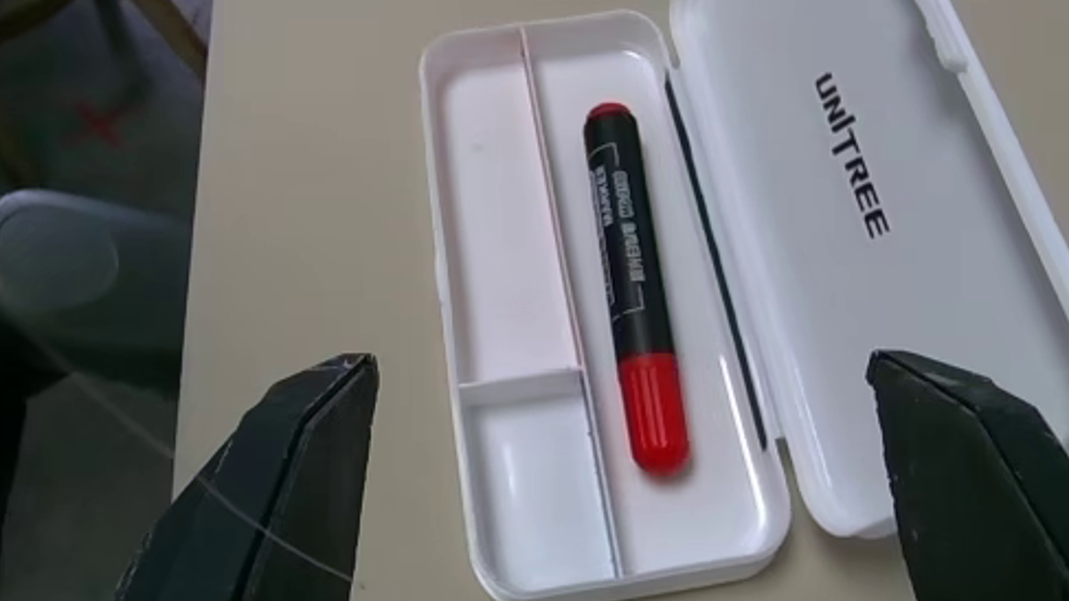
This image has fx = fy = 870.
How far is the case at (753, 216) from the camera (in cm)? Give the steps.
Actual span ~ 15.7 cm
Endpoints: (447, 358), (997, 104)
Span in the image = sqrt((997 - 447)**2 + (358 - 104)**2) = 606 px
Distance = focal length * actual span / span in the image = 870 * 15.7 / 606 = 22.5 cm
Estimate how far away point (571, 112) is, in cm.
29.8
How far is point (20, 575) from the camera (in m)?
1.021
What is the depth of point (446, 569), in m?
0.237
